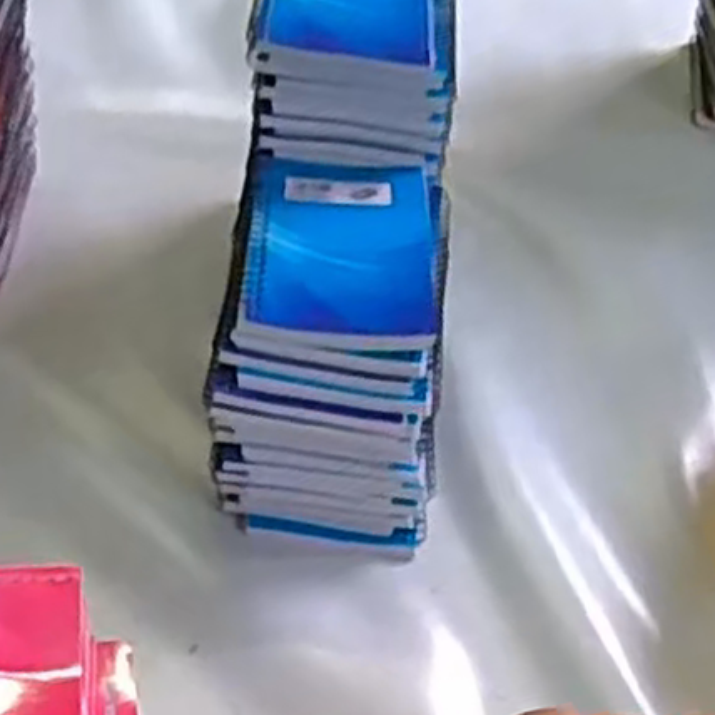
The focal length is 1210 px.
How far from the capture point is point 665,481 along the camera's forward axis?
63.2 centimetres

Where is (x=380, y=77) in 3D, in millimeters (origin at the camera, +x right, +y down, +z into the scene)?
(10, -130, 575)

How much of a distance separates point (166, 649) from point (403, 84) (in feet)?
0.921

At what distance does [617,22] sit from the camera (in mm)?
1009

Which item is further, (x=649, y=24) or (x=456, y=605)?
(x=649, y=24)

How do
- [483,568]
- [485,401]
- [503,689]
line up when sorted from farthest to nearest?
[485,401] → [483,568] → [503,689]

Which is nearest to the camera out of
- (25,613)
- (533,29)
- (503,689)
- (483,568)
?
(25,613)

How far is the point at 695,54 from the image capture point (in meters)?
0.983

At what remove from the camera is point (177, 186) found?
0.798 metres

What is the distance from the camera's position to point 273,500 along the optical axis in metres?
0.560

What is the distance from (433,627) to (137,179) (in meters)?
0.397

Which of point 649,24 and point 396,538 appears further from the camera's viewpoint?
point 649,24

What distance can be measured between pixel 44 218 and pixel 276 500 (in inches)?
11.74

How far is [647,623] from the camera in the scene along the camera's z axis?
0.538 meters

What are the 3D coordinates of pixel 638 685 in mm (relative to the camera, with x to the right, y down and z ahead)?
(126, 147, 537)

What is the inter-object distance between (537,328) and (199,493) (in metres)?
0.223

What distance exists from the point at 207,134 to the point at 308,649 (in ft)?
1.410

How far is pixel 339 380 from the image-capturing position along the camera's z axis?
504 mm

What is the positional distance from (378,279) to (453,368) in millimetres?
152

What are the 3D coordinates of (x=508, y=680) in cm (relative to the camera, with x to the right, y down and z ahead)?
(6.5, 13.9, 51.4)

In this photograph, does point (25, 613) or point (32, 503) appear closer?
point (25, 613)

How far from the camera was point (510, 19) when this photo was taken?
38.73 inches

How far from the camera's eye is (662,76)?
0.946m
